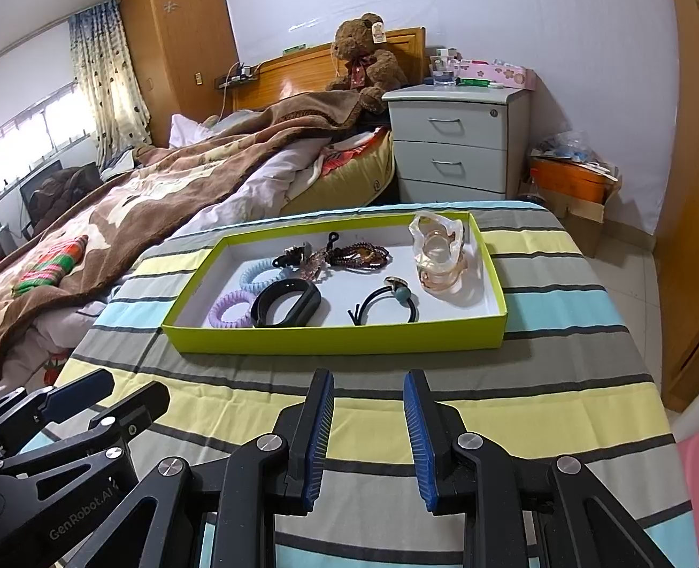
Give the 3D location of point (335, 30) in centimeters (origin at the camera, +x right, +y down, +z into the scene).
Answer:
(-9.5, -132.9, 135.2)

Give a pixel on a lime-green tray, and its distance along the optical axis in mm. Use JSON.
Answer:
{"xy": [337, 340], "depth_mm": 227}

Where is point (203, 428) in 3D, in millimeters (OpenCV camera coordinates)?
(-107, 103, 205)

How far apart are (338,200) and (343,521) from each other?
901 mm

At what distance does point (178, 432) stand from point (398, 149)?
1.039m

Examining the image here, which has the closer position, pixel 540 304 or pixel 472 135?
pixel 540 304

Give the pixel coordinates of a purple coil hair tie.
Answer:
[230,308]

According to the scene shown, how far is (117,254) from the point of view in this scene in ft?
1.965

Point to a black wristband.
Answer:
(286, 303)

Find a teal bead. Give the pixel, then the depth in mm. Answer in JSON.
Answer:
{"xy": [403, 293], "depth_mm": 264}

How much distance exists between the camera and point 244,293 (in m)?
0.305

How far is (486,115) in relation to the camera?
2.578ft

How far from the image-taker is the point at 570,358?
0.630 feet

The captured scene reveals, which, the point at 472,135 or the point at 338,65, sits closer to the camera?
the point at 472,135

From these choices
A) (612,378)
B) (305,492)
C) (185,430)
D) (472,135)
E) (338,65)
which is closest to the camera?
(305,492)

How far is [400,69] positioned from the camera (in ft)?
3.456

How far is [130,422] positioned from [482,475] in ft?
0.469

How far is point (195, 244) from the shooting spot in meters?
0.446

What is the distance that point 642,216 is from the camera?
931 mm

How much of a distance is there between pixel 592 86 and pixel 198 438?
1.455 metres

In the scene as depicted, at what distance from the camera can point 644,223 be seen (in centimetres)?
93.4
